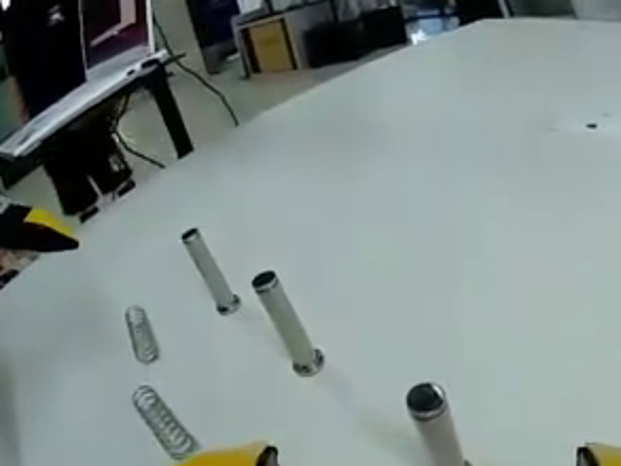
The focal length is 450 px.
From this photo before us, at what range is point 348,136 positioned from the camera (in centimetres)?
54.0

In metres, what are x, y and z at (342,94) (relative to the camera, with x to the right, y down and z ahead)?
(0.046, -0.228, 0.716)

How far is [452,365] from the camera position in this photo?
19.8cm

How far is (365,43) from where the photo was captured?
4.81 m

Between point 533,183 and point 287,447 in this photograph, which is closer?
point 287,447

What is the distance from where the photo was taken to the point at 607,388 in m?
0.15

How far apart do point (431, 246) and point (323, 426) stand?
14.8cm

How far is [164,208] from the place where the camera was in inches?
20.76

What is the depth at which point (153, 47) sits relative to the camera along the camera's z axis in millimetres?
610

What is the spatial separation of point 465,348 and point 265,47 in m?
5.28

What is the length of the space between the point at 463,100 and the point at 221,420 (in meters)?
0.50

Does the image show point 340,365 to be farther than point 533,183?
No

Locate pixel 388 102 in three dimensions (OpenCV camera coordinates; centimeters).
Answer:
(10.6, -18.8, 61.9)

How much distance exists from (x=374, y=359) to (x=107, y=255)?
363 mm

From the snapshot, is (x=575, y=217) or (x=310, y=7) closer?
(x=575, y=217)

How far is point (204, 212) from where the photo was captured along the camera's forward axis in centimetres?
47.1

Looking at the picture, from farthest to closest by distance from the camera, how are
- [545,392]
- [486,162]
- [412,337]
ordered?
[486,162], [412,337], [545,392]

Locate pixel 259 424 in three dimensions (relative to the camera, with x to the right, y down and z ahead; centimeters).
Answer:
(-2.8, 9.2, 20.5)

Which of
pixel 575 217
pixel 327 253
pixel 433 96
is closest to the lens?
pixel 575 217

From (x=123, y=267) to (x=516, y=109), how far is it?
0.47m

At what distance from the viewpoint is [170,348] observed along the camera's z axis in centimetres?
28.5

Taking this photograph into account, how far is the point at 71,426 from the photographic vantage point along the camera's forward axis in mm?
246

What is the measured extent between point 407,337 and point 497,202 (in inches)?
5.90
